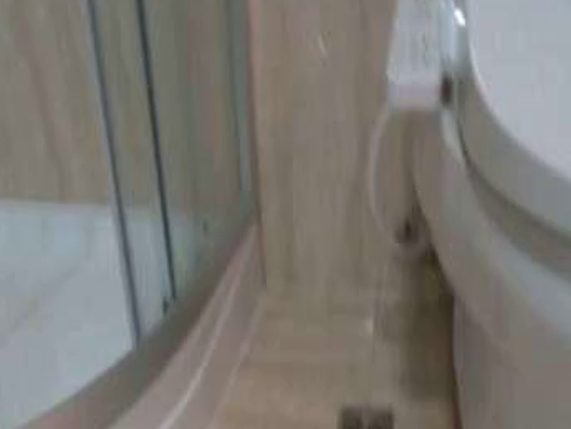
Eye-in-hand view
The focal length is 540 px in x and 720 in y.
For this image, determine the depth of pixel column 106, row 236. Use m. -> 1.179 metres
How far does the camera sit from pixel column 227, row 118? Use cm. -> 105.1 centimetres
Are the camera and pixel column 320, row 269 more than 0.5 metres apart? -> Yes
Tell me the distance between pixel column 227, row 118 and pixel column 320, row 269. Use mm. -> 285 millimetres
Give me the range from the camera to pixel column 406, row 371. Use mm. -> 994 millimetres
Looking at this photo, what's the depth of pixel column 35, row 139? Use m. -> 1.169 metres
